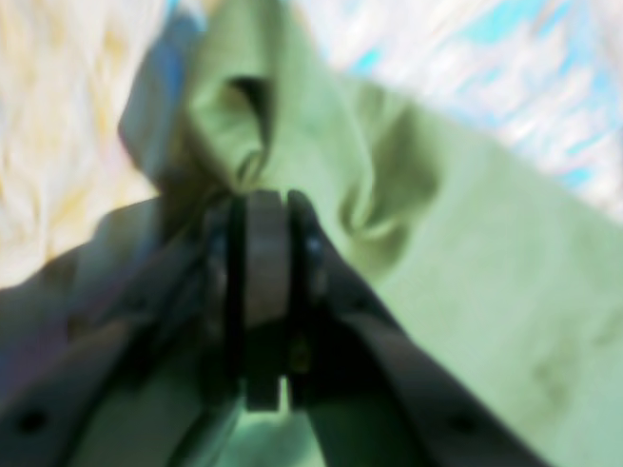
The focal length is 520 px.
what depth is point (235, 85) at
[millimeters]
roughly 131 millimeters
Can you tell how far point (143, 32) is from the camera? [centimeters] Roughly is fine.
roughly 13 centimeters
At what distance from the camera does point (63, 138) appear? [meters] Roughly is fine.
roughly 0.12 meters
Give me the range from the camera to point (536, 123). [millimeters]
roughly 214 millimeters
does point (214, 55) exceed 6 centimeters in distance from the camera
yes
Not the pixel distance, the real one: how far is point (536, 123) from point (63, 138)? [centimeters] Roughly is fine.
roughly 18 centimeters
